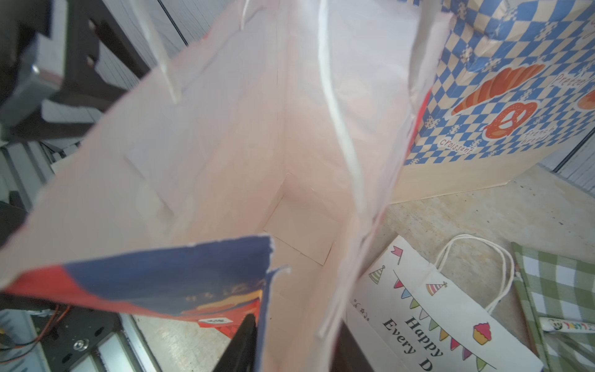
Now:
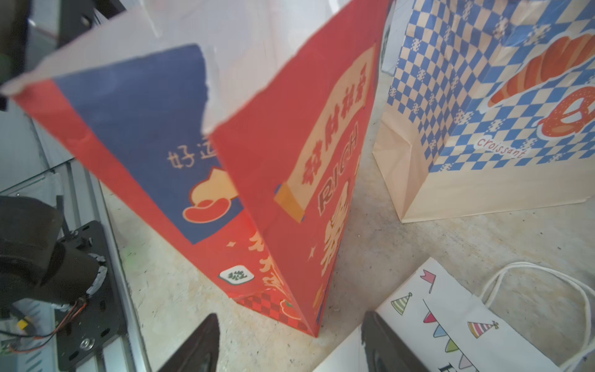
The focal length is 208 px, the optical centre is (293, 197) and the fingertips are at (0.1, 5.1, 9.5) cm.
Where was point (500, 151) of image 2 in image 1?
[455, 149]
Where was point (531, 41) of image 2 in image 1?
[486, 69]
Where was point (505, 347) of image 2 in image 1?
[450, 300]
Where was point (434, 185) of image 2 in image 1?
[404, 175]
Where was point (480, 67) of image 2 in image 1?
[448, 83]
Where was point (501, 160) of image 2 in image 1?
[455, 156]
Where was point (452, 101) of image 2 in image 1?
[424, 107]
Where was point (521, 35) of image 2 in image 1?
[480, 64]
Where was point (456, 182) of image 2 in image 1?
[420, 172]
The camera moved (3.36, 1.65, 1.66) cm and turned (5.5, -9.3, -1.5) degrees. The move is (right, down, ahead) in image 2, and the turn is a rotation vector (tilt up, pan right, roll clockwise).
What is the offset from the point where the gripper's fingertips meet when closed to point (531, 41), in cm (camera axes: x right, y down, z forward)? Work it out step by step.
In image 1: (486, 69)
Lens distortion: small
Corrected for the turn = (486, 69) rotated by (-5.5, 9.3, 1.5) degrees = (550, 80)
Parallax in y = 80 - 41 = 39 px
Pixels from centre = 80 - 197 = -117 px
Depth = (focal length * move down - pixels from centre * move ahead) / parallax = (208 * 1.65 - (-117) * 1.66) / 39 = (343.2 - (-194.22)) / 39 = 537.42 / 39 = 13.8 cm
Right of the camera: about 15.7 cm
Down from the camera: about -9.7 cm
From the fingertips = (right, down, depth) - fingertips = (15.7, -9.7, 13.8) - (0.1, 5.1, 9.5) = (15.6, -14.8, 4.3) cm
Is that point where the fingertips would close? no
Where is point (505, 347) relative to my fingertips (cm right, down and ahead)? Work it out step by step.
In image 1: (450, 300)
Lens distortion: small, but non-square pixels can throw off triangulation
Depth: about 21.7 cm
Right of the camera: about 22.2 cm
Down from the camera: about 14.5 cm
From the fingertips = (right, down, depth) - fingertips = (22.2, 14.5, 21.7) - (0.1, 5.1, 9.5) = (22.1, 9.4, 12.2) cm
Is that point where the fingertips would close? no
